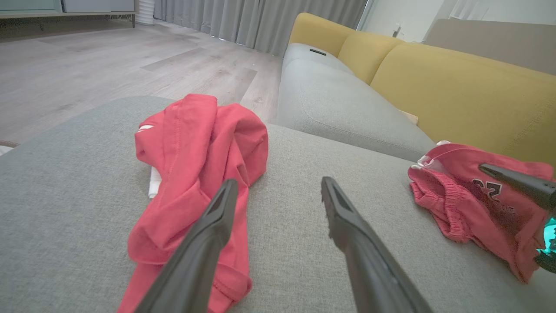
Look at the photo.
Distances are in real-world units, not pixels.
Prompt: Measure the straight-line distance from the point at (93,104) to the point at (54,67).
Response: ~499 millimetres.

Prompt: Range to the point at (54,67)?
Response: ~1097 millimetres.

Prompt: Which is farther from the spot the photo was taken from, the point at (187,101) or the point at (220,79)?
Response: The point at (220,79).

Prompt: Tell me the distance between the camera and the point at (407,240).
Response: ~250 millimetres.

Prompt: Determine whether the point at (194,99) or the point at (93,104) is closer to the camera.
Response: The point at (194,99).

Prompt: How far back from the lens is the point at (243,289)?
Response: ~148 millimetres.

